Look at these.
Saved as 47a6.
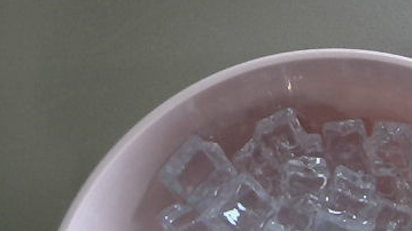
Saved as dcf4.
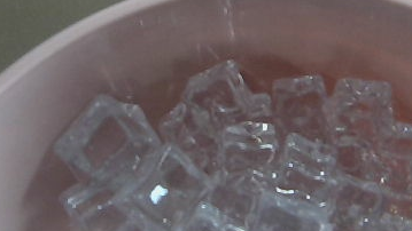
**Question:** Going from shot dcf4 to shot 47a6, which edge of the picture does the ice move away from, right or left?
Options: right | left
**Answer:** left

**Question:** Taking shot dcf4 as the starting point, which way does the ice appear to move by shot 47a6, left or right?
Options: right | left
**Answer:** right

